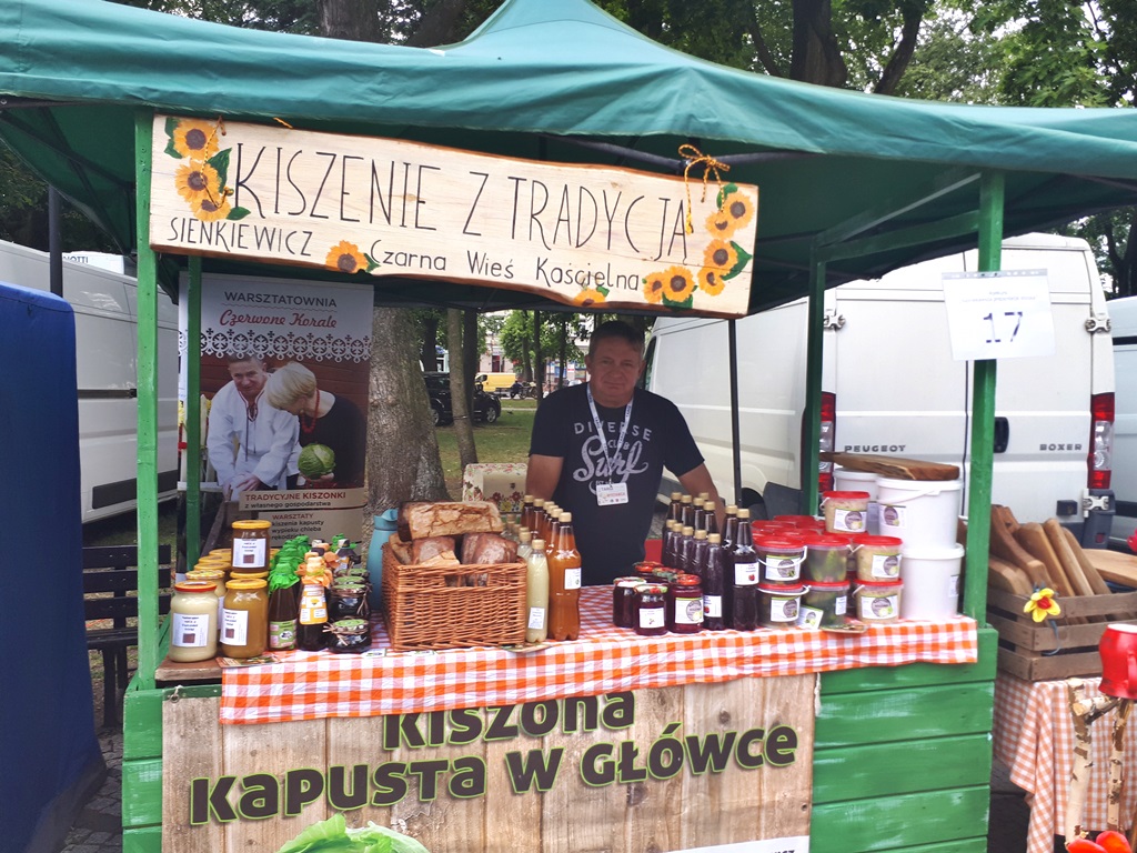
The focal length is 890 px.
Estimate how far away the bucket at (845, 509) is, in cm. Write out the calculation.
Opposite edges: (823, 511), (867, 511)
Real size ≈ 12.0 cm
Size in pixels = 867 - 823 = 44 px
Depth = focal length * real size / size in pixels = 890 * 12.0 / 44 = 242.7 cm
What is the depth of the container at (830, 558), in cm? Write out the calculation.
Opposite edges: (827, 533), (827, 583)
Real size ≈ 12.8 cm
Size in pixels = 583 - 533 = 50 px
Depth = focal length * real size / size in pixels = 890 * 12.8 / 50 = 227.8 cm
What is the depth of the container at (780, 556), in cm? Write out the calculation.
Opposite edges: (755, 548), (806, 548)
Real size ≈ 13.4 cm
Size in pixels = 806 - 755 = 51 px
Depth = focal length * real size / size in pixels = 890 * 13.4 / 51 = 233.8 cm
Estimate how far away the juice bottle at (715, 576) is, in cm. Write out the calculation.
Opposite edges: (713, 533), (713, 630)
Real size ≈ 23.5 cm
Size in pixels = 630 - 533 = 97 px
Depth = focal length * real size / size in pixels = 890 * 23.5 / 97 = 215.6 cm
